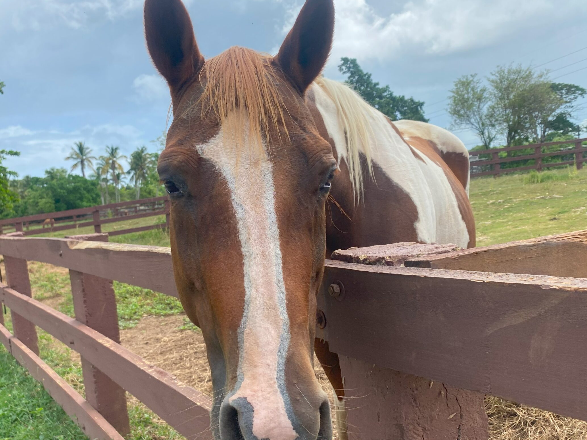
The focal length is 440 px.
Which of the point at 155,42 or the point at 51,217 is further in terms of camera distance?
the point at 51,217

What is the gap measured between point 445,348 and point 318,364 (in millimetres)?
3539

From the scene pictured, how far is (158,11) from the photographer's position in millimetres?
1612

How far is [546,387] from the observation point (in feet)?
2.37

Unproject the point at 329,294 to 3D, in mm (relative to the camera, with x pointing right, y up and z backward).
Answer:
(102, -213, -1255)

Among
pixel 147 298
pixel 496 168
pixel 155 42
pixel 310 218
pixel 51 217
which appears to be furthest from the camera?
pixel 496 168

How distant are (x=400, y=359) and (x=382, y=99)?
36476 mm

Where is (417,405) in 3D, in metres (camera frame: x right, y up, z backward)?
(0.28, -0.42, -0.99)

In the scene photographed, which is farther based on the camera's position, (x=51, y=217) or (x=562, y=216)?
(x=51, y=217)

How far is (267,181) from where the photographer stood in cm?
126

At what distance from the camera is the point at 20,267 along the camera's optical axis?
4453mm

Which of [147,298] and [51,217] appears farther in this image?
[51,217]

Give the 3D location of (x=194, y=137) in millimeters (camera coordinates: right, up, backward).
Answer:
(-311, 256, -1389)

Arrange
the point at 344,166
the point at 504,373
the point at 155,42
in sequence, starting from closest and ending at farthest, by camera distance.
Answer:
the point at 504,373 → the point at 155,42 → the point at 344,166

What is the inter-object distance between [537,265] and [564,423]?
2.08 metres

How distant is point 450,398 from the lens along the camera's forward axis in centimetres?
101

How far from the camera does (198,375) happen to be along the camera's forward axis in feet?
13.6

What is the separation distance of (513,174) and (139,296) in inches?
687

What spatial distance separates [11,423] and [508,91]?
40.4 meters

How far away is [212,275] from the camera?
1.18 meters

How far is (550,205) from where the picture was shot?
894 centimetres

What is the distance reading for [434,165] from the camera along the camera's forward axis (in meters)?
3.56

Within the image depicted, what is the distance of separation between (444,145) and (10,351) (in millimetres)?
5329
